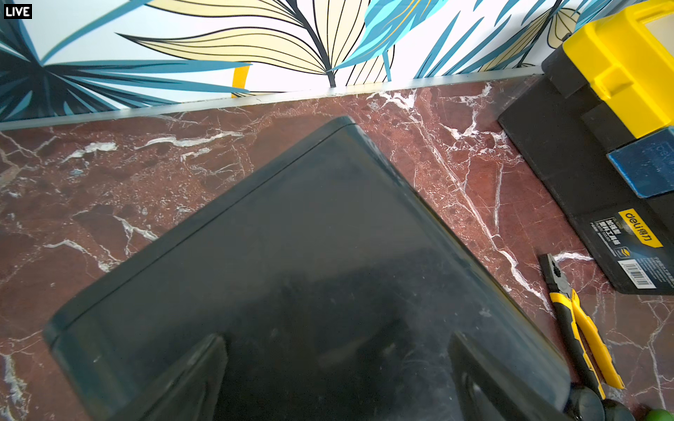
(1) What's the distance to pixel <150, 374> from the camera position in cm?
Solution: It's roughly 9.2 cm from the lens.
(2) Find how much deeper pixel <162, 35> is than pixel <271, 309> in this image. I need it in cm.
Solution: 16.2 cm.
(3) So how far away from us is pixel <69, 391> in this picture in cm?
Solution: Roughly 22.2 cm.
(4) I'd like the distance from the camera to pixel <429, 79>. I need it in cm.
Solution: Roughly 45.5 cm from the viewpoint.
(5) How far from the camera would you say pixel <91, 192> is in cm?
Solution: The depth is 27.7 cm.
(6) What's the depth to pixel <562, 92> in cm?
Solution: Depth: 32.6 cm.
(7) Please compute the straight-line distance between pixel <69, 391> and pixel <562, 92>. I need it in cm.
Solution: The distance is about 65.5 cm.
